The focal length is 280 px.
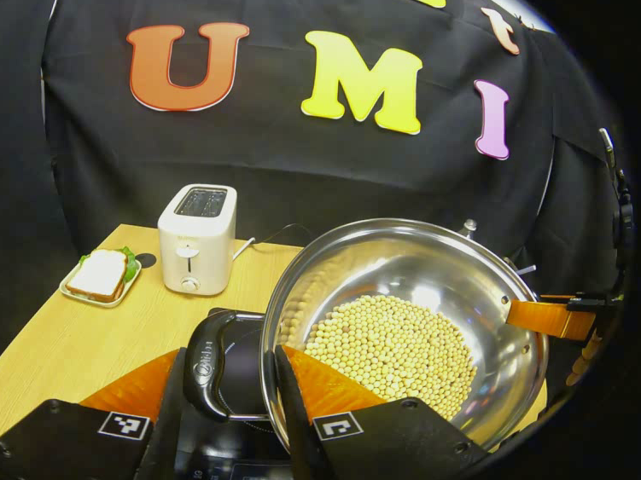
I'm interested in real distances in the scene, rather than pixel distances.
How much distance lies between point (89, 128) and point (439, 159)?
98.1 centimetres

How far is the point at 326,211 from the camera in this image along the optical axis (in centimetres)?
74.8

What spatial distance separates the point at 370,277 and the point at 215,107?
575 mm

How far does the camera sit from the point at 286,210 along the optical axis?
72.4 cm

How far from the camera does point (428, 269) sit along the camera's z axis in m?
0.261

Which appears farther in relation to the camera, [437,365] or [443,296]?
[443,296]

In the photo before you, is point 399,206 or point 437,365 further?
point 399,206

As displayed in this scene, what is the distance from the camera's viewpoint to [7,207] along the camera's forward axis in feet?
1.005

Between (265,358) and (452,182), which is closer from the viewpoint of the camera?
(265,358)

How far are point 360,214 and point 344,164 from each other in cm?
16.5

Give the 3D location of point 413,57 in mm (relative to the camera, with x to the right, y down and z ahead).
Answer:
(322, -566, 583)

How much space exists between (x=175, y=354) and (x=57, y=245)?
75.5cm

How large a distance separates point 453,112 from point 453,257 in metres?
0.671

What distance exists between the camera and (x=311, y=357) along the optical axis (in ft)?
0.418

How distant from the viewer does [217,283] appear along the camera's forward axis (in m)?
0.443

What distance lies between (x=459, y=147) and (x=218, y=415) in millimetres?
904

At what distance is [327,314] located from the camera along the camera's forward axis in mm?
218

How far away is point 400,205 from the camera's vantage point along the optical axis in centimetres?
78.4

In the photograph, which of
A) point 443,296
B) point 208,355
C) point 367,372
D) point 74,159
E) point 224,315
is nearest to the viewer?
point 208,355

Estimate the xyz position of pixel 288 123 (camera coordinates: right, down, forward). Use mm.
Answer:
(-62, -326, 616)

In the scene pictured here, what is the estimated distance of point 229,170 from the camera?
2.090ft

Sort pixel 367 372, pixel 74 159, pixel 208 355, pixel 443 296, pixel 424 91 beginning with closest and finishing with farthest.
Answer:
1. pixel 208 355
2. pixel 367 372
3. pixel 443 296
4. pixel 74 159
5. pixel 424 91

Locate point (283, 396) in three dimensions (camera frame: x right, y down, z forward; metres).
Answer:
(-0.010, 0.073, 0.095)
